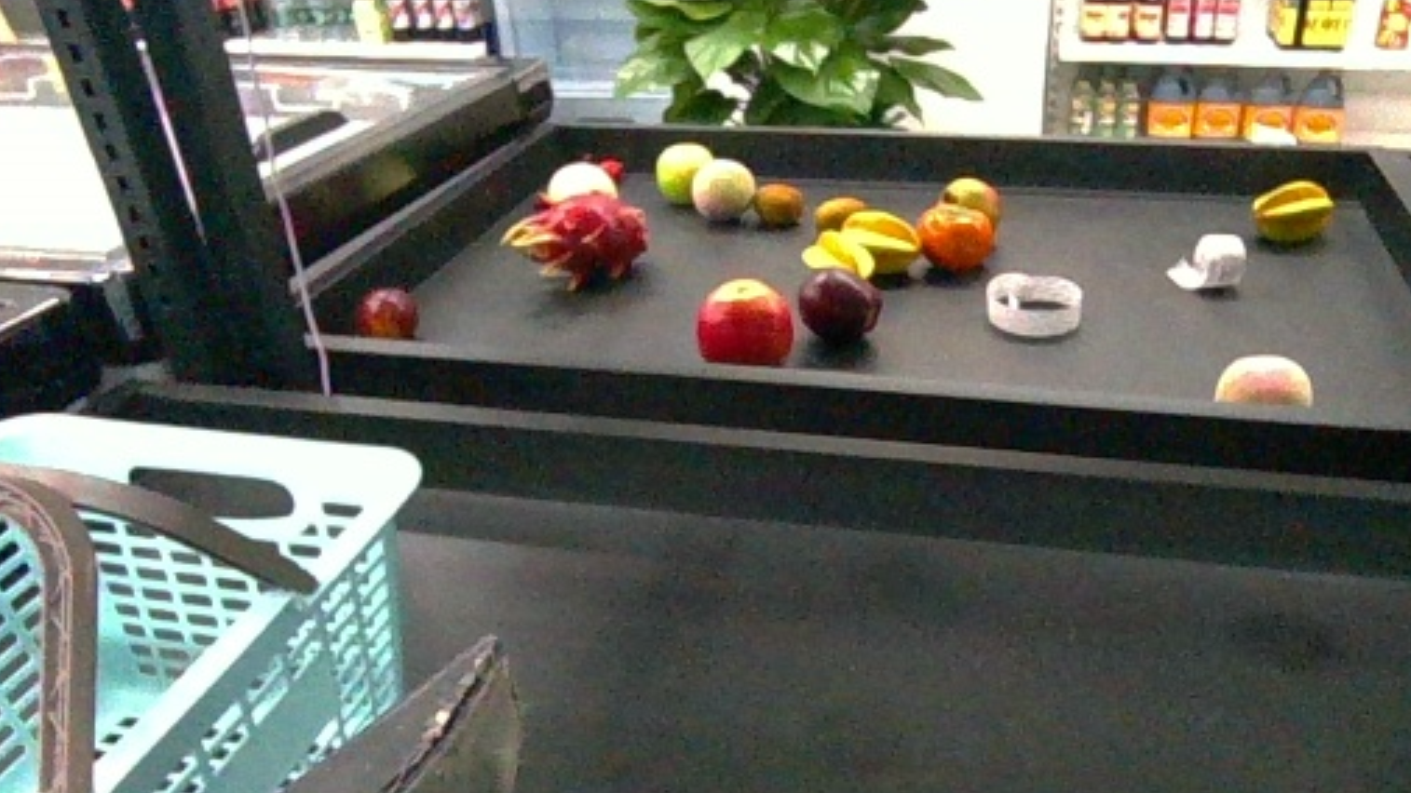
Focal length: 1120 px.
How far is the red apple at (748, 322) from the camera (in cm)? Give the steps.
True size ≈ 9.2 cm
Endpoints: (697, 322), (792, 322)
Apparent size = 792 − 697 = 95 px
Depth = focal length × true size / apparent size = 1120 × 9.2 / 95 = 108.5 cm
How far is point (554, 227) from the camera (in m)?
1.24
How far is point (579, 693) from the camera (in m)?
0.71
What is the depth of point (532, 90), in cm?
174.0
